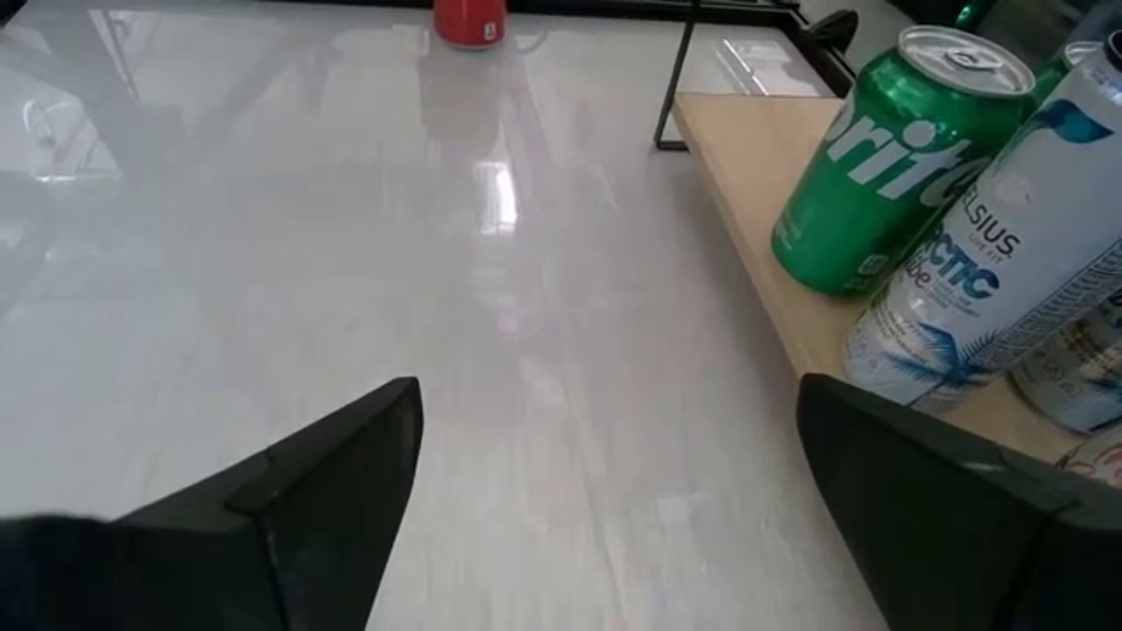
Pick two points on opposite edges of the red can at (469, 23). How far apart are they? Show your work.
Physical size ~ 6.2 cm
Edge pixels: (435, 23), (504, 23)
Apparent size = 504 - 435 = 69 px
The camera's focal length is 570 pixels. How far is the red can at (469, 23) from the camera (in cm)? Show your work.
Distance = focal length * physical size / apparent size = 570 * 6.2 / 69 = 51.2 cm
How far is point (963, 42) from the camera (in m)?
0.243
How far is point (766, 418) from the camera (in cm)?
31.1
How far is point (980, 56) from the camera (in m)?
0.236
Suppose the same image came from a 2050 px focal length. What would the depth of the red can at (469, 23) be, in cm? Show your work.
Distance = focal length * physical size / apparent size = 2050 * 6.2 / 69 = 184.2 cm
